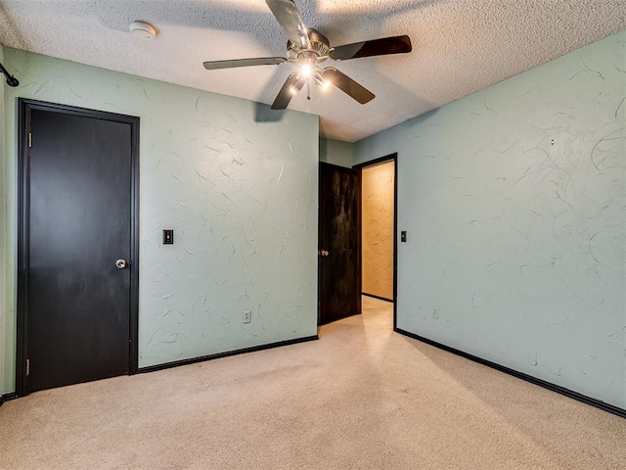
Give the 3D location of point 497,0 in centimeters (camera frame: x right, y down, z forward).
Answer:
(104, -132, 178)

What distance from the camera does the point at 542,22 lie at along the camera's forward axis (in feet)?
6.39

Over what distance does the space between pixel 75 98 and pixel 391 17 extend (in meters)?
2.40

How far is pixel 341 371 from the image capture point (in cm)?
271

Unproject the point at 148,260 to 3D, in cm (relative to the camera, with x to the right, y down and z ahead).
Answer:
(-141, 22, 269)

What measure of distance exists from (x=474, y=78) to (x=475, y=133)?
1.63ft

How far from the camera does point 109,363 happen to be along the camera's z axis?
2576mm

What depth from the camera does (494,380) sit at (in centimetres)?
256

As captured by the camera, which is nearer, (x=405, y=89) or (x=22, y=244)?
(x=22, y=244)

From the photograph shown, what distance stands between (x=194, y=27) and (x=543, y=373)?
355cm

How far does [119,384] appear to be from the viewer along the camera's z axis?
8.13 feet

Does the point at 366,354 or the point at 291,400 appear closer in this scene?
the point at 291,400

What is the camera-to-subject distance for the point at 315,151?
357cm

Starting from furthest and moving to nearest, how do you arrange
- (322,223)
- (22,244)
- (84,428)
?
1. (322,223)
2. (22,244)
3. (84,428)

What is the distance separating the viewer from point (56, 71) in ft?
7.82

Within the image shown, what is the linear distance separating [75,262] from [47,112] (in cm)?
116

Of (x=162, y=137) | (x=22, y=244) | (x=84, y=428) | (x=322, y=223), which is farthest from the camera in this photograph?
(x=322, y=223)

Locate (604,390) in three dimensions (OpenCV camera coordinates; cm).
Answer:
(198, 105, 214)

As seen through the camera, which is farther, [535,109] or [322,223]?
[322,223]

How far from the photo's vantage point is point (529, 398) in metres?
2.28

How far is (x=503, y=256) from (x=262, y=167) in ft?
7.85

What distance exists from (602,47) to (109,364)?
14.2 feet

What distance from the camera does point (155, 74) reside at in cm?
264
